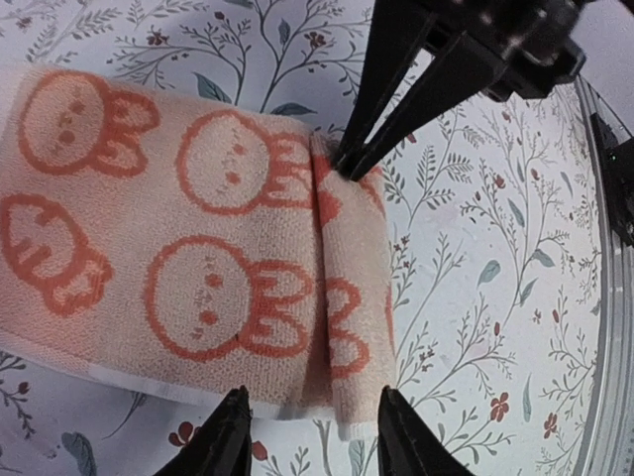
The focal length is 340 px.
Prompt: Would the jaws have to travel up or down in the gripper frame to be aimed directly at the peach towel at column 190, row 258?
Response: It's up in the gripper's frame.

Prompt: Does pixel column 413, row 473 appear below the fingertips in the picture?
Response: Yes.

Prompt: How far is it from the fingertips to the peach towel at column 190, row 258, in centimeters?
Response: It measures 7.2 centimeters.

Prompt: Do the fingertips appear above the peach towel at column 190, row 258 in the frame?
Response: No.

